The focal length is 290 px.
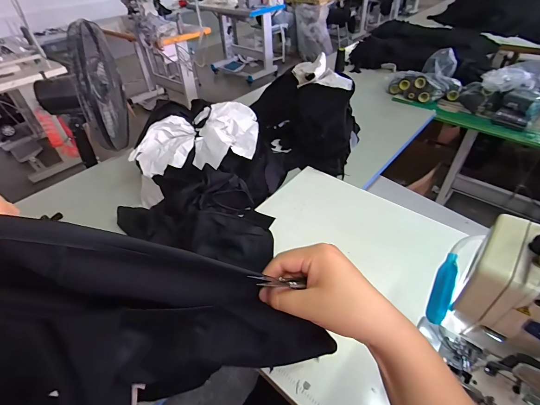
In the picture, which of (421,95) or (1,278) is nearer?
(1,278)

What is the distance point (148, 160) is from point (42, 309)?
2.198 feet

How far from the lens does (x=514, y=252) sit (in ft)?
0.860

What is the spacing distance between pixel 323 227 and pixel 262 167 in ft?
0.814

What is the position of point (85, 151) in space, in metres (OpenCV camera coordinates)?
(-0.695, -0.191, 1.092)

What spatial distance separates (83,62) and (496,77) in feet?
4.809

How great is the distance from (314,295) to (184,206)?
1.794ft

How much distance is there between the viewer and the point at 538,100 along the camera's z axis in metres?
1.086

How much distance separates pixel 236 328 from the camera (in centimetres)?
26.7

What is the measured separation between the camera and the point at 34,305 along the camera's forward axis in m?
0.209

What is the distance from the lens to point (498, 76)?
114.5cm

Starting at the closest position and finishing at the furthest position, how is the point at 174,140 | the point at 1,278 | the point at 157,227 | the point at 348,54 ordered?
the point at 1,278, the point at 157,227, the point at 174,140, the point at 348,54

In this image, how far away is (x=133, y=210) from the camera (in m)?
0.811

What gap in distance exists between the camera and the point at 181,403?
1198 millimetres

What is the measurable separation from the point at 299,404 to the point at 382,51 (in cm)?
182.1

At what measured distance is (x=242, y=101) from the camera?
1448 millimetres

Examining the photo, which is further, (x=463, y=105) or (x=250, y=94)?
(x=250, y=94)

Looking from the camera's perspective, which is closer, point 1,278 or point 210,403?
point 1,278

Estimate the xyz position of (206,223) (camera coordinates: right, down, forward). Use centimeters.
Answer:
(-16.0, 5.2, 72.8)

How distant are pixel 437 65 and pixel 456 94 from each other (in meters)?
0.158

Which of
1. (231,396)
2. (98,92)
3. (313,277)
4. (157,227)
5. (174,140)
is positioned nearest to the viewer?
(313,277)

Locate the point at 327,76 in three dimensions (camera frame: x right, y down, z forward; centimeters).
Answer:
(20.4, -44.6, 102.2)

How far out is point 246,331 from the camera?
0.885 ft
